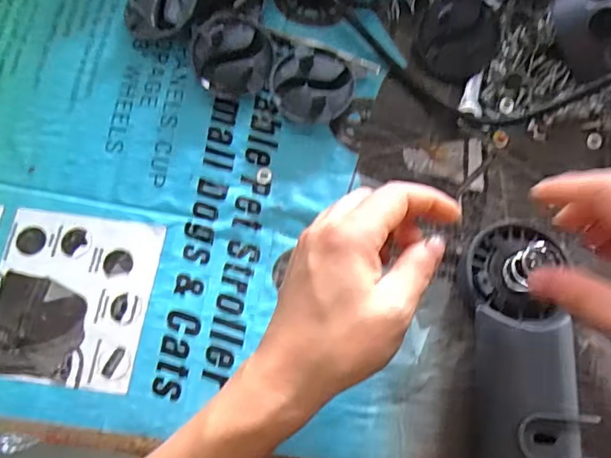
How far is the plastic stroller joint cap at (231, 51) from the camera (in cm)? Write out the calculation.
Endpoints: (231, 14), (231, 98)
Actual span ≈ 5.8 cm
Span in the image = 98 - 14 = 84 px
Focal length ≈ 510 px
Distance from the camera = focal length * actual span / span in the image = 510 * 5.8 / 84 = 35.2 cm
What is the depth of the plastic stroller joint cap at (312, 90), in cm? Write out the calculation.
Endpoints: (270, 85), (354, 85)
Actual span ≈ 5.8 cm
Span in the image = 354 - 270 = 84 px
Distance from the camera = focal length * actual span / span in the image = 510 * 5.8 / 84 = 35.2 cm
